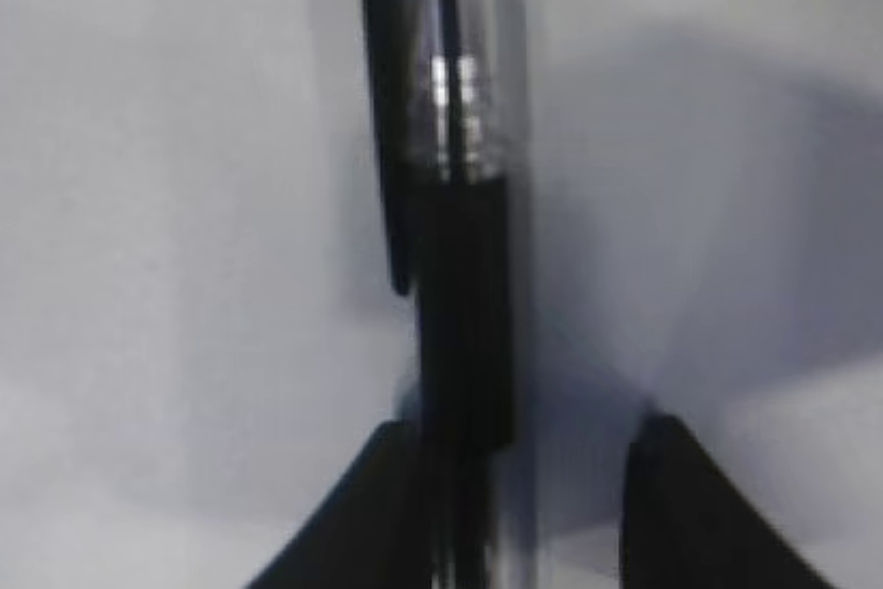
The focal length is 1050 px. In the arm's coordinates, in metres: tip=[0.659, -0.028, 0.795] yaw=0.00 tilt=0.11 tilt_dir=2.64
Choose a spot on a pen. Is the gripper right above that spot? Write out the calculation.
Pen: pixel (465, 250)
Where the gripper would land: (520, 451)
Gap right in the picture ≈ -0.005 m
Gap up in the picture ≈ 0.027 m
Picture right, in the arm's axes = (cos(yaw), sin(yaw)) = (cos(0.00), sin(0.00)) = (1.000, 0.000)
Picture up, in the arm's axes = (-sin(yaw), cos(yaw)) = (0.000, 1.000)
Move = gap right * picture right + gap up * picture up = -0.005 * (1.000, 0.000) + 0.027 * (0.000, 1.000) = (-0.005, 0.027) m
Goal = tip + move = (0.659, -0.028) + (-0.005, 0.027) = (0.654, -0.001) m
Distance to move = sqrt((-0.005)^2 + 0.027^2) = 0.027 m
Lined up (within 0.02 m)? 0.027 >= 0.02, so no
